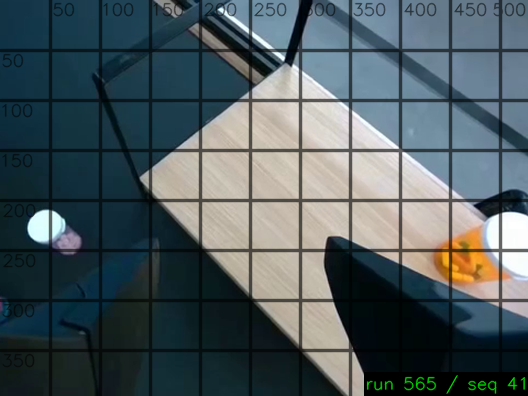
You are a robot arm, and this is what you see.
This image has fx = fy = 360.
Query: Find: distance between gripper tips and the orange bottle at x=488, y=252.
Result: Roughly 219mm
